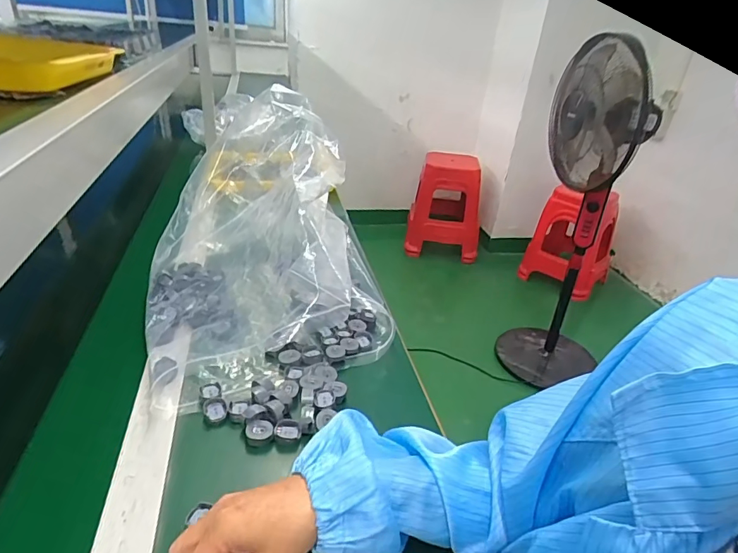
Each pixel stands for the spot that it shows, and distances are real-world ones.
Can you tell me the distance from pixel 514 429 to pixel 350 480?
146mm

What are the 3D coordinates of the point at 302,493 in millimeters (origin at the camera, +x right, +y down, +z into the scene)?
(-50, 165, 352)

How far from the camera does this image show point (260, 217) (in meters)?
0.832

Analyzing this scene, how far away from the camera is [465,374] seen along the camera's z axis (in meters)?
1.653

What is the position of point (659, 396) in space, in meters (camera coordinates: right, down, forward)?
(0.144, 0.059, 0.229)

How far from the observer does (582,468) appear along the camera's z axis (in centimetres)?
31.0

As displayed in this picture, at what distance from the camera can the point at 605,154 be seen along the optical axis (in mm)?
1382

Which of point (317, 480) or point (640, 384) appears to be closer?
point (640, 384)

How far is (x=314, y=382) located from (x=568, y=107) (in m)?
1.196

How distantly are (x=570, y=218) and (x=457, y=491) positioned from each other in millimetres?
2060

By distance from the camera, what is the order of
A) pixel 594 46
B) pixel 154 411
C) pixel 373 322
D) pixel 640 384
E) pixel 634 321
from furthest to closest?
pixel 634 321 → pixel 594 46 → pixel 373 322 → pixel 154 411 → pixel 640 384

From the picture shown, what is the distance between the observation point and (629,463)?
9.30 inches

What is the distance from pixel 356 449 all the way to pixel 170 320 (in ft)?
1.214

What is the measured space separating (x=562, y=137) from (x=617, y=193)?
0.839 meters

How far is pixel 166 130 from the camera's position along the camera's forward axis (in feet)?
7.635

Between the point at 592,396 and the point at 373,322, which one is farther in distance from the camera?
the point at 373,322

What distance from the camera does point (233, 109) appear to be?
1431 mm

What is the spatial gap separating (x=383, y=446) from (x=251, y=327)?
303 millimetres

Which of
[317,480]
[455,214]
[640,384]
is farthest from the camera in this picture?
[455,214]

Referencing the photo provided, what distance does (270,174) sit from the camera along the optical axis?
0.844 meters

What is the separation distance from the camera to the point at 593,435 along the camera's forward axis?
0.987 ft

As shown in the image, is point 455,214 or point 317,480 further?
point 455,214

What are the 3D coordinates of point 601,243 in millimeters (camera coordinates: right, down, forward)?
(1077, -150, 2142)
